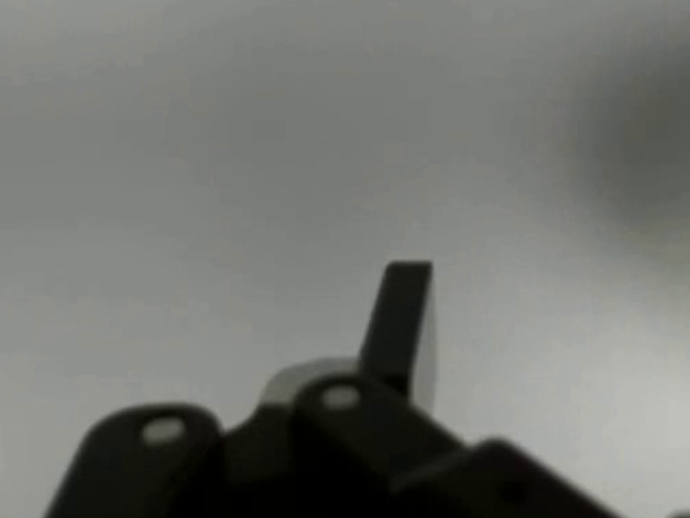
1. What's the camera depth reading for the point at (503, 142) in centimeters? Answer in JSON.
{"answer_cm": 29.7}
2. Depth comparison between the point at (265, 354) and the point at (469, 127): which is farther? Answer in JSON.
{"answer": "point at (265, 354)"}
3. Of the two, the point at (646, 492) and the point at (506, 479), which is closest to the camera? Answer in JSON.
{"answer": "point at (506, 479)"}
4. I want to know how far the point at (152, 390) is from the camera. Give it in centimeters. Answer in JSON.
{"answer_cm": 36.7}
5. distance camera the point at (185, 341)
Give it in centimeters. Answer in JSON.
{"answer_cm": 35.6}
6. Find the real distance, not the image one, between the point at (152, 390) and the point at (646, 492). Give it in centimeters. Answer in JSON.
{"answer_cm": 17.1}
